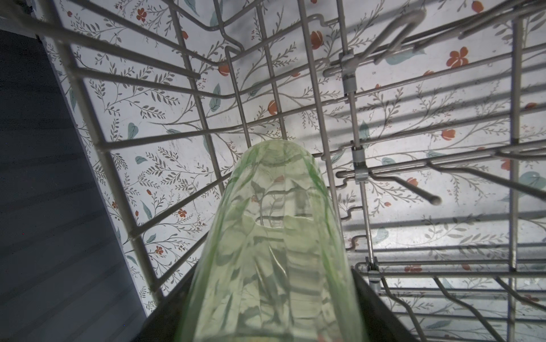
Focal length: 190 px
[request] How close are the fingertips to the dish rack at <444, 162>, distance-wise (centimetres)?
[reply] 20.0 centimetres
